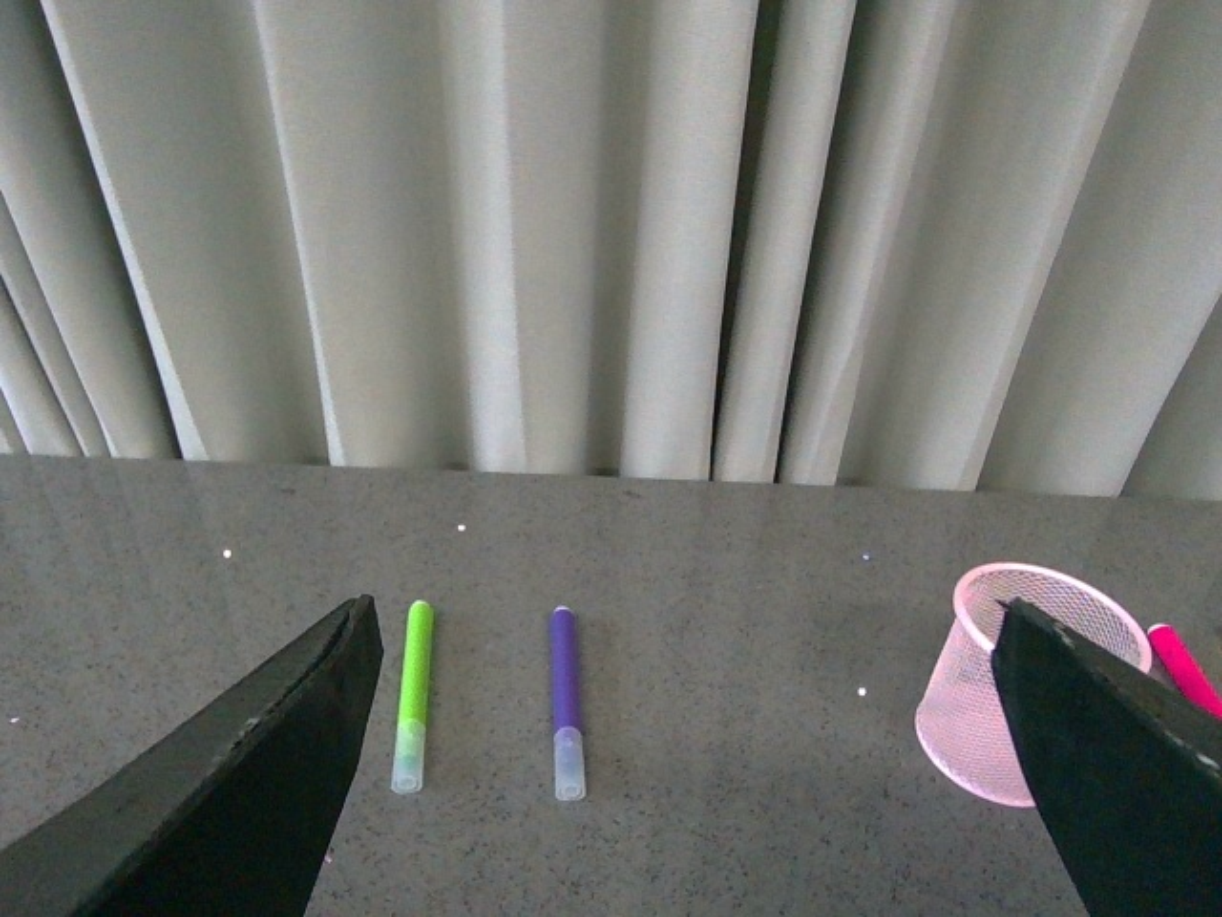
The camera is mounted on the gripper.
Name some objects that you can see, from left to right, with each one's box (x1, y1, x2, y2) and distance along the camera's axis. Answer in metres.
gray curtain: [0, 0, 1222, 499]; 0.589 m
green marker: [391, 600, 433, 795]; 0.393 m
purple marker: [550, 606, 586, 800]; 0.411 m
pink marker: [1148, 623, 1222, 718]; 0.501 m

